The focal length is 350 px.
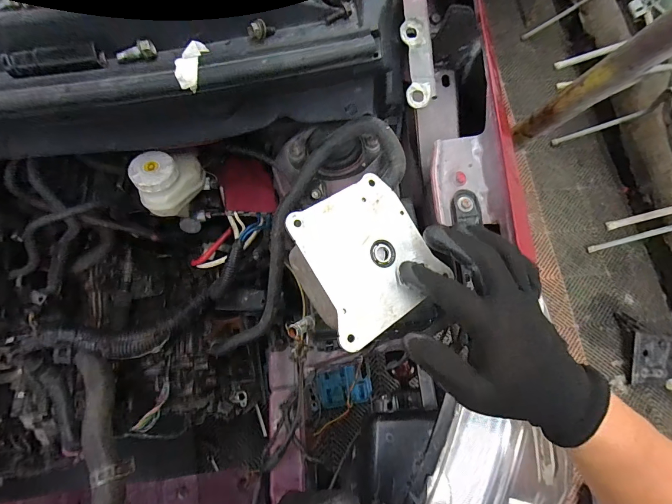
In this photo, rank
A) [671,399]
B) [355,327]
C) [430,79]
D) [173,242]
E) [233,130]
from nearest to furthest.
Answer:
[355,327], [430,79], [233,130], [173,242], [671,399]

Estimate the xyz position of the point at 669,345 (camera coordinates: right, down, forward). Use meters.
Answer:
(1.256, 0.351, 1.308)

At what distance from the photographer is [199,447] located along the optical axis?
1.21 meters

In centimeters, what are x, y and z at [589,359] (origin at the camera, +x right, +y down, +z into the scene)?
(99.4, 42.2, 136.5)

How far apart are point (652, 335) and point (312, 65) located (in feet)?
5.37

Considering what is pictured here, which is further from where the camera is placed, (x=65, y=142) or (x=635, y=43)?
(x=635, y=43)

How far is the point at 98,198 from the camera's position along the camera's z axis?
0.58 m

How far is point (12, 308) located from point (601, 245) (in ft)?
6.20

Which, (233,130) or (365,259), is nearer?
(365,259)

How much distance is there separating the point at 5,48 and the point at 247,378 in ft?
2.45

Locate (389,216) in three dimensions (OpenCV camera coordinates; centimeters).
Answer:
(4.9, -3.3, 32.1)

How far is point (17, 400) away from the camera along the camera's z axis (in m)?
0.56

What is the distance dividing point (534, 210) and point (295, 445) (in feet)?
4.88

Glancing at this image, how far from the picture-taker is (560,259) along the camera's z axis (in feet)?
4.93

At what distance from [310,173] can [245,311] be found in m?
0.28

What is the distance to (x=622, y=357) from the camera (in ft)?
4.41

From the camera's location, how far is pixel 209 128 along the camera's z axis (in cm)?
40.6

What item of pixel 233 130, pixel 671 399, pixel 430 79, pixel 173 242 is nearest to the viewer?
pixel 430 79

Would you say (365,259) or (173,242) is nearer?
(365,259)

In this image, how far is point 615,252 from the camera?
4.911ft

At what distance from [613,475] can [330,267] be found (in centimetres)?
26.6

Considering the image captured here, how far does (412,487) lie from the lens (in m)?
0.32

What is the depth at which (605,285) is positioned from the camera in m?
1.45
